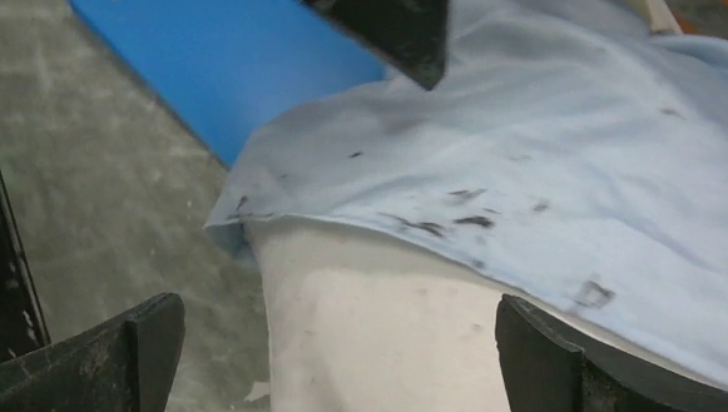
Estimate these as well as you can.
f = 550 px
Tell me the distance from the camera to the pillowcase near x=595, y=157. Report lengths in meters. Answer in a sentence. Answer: The range from the camera to the pillowcase near x=595, y=157 is 0.229 meters.
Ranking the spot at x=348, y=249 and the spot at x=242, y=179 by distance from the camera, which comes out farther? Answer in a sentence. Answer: Seen from the camera, of the spot at x=348, y=249 and the spot at x=242, y=179 the further one is the spot at x=242, y=179.
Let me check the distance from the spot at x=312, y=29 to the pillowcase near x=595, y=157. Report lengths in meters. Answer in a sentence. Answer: The vector from the spot at x=312, y=29 to the pillowcase near x=595, y=157 has a length of 0.321 meters.
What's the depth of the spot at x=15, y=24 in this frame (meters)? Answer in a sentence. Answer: Along the camera's viewing axis, the spot at x=15, y=24 is 0.459 meters out.
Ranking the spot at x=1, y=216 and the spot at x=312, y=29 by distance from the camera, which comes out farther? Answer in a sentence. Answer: For the spot at x=1, y=216 versus the spot at x=312, y=29, the deeper object is the spot at x=312, y=29.
